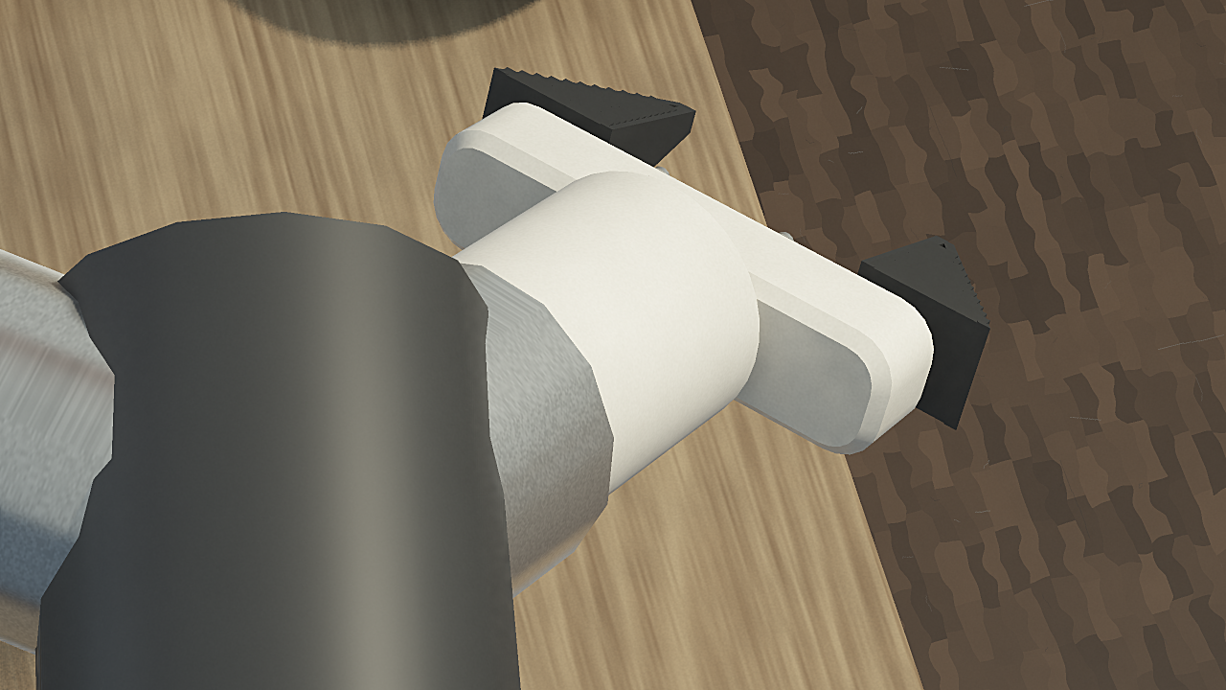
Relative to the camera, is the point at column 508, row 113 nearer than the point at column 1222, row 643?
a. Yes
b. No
a.
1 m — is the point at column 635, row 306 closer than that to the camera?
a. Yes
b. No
a.
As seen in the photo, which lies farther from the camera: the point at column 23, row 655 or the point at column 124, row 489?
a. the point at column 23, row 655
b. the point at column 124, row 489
a.
